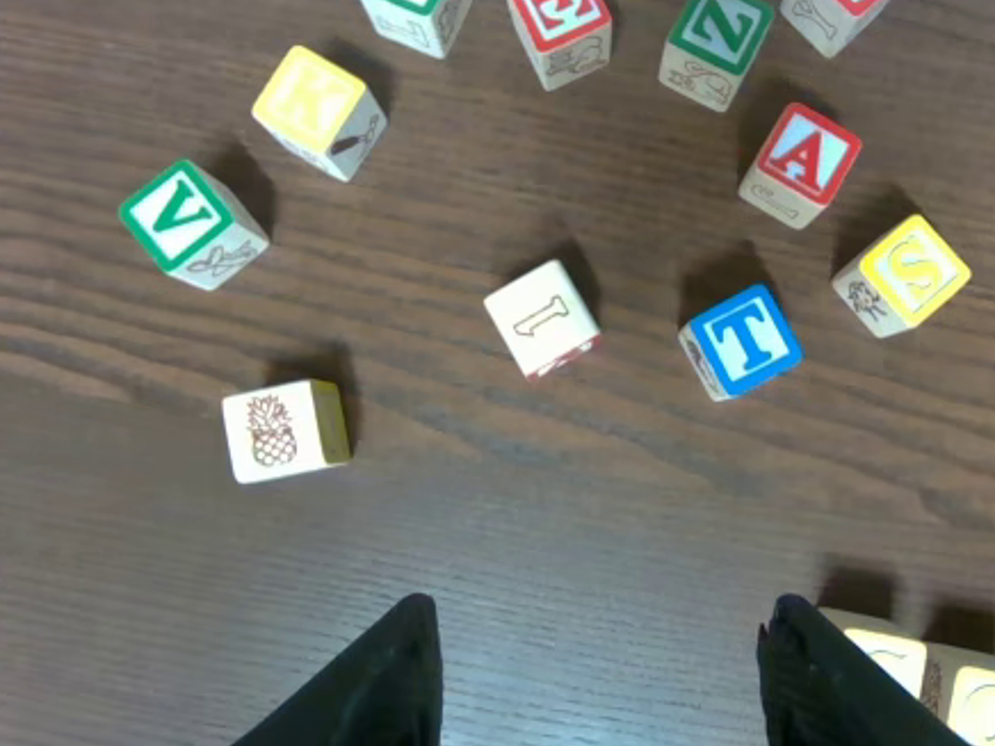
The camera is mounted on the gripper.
the yellow block at [309, 99] aperture needed	1.1 in
the yellow block at [309, 99] depth estimate	10.1 in
the pineapple block at [284, 420] → the yellow block at [309, 99] length	4.4 in
camera depth of the pineapple block at [284, 420]	9.7 in
